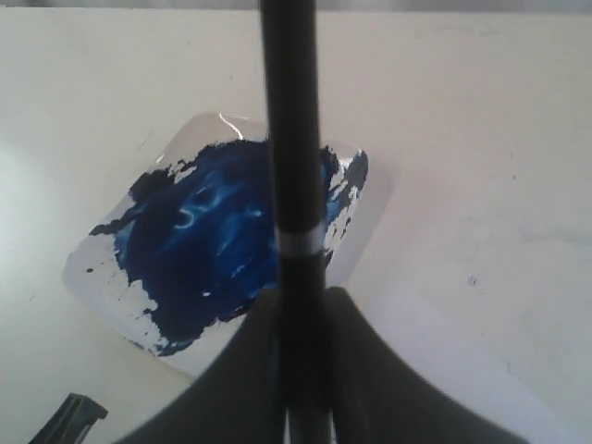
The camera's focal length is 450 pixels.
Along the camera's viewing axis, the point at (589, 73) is 438 millimetres out.
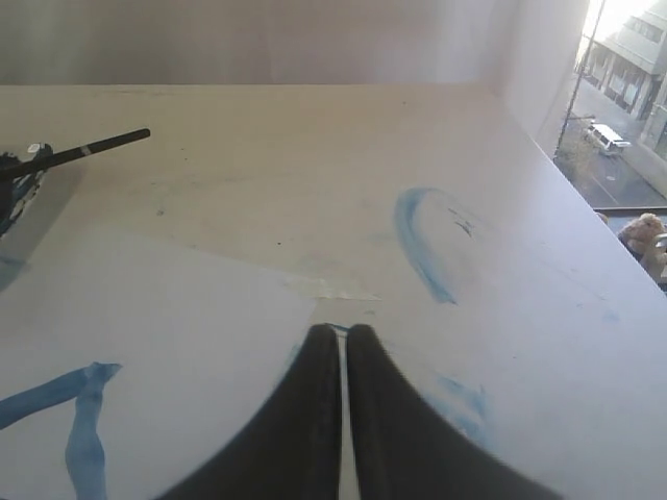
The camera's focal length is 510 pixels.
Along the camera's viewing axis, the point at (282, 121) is 621 millimetres out.
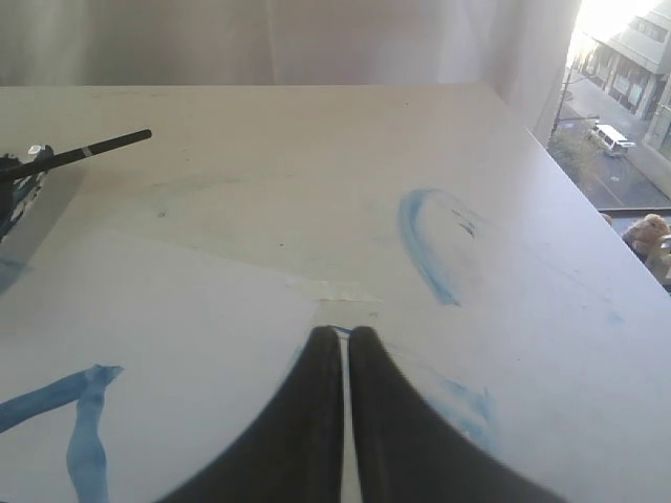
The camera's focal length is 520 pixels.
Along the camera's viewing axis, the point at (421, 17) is 724 millimetres out.
